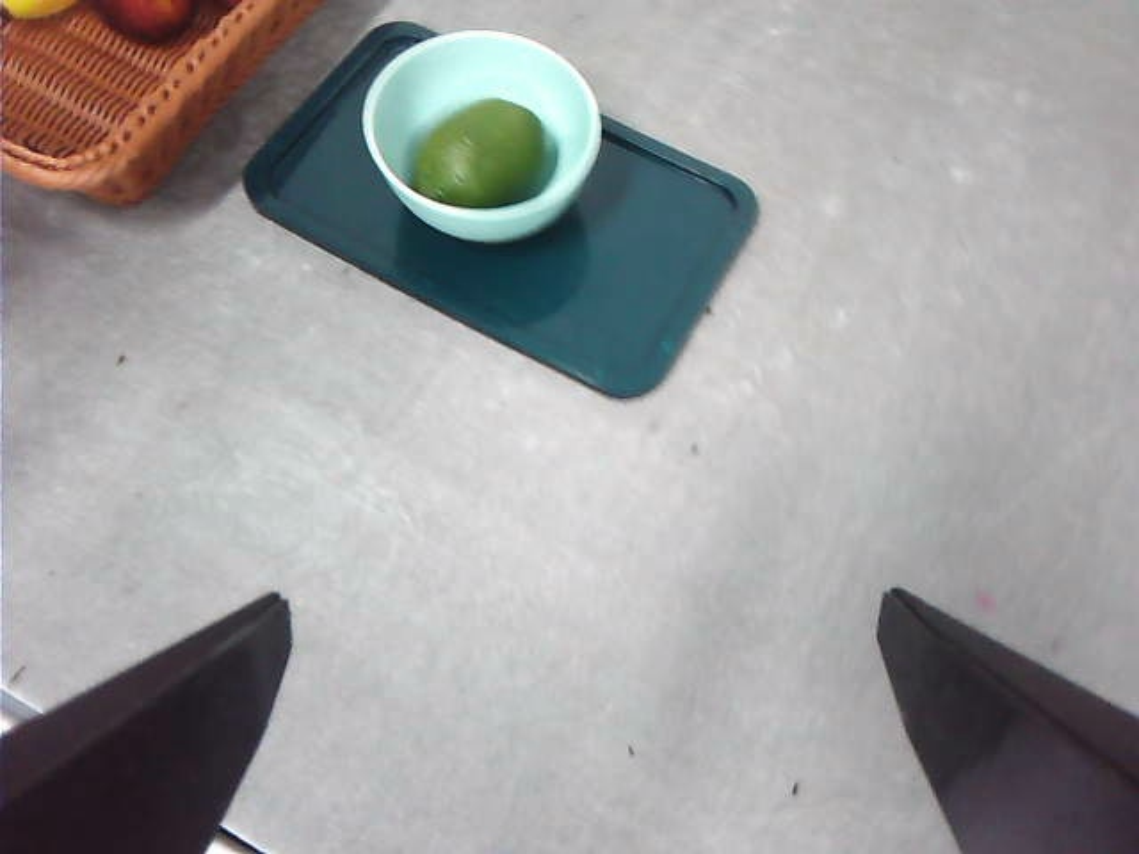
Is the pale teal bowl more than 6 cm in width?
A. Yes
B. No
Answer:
A.
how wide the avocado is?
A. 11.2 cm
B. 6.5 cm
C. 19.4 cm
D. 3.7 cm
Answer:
B.
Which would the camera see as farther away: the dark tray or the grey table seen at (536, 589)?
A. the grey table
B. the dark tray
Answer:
B.
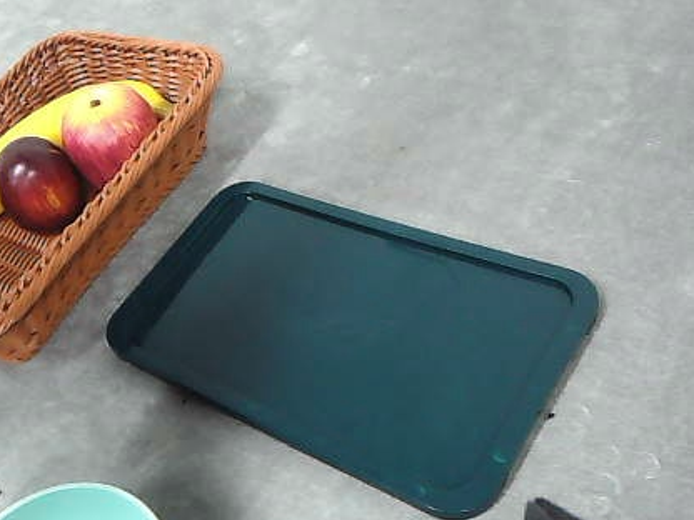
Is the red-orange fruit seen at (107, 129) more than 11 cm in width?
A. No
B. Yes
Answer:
A.
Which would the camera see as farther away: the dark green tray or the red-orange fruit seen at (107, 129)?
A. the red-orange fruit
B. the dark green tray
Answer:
A.
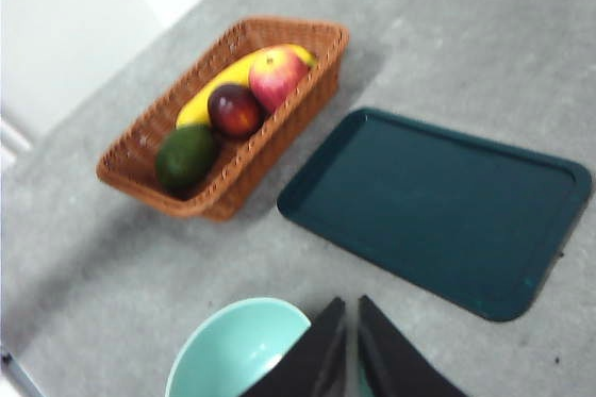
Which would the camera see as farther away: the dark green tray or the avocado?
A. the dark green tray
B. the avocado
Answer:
B.
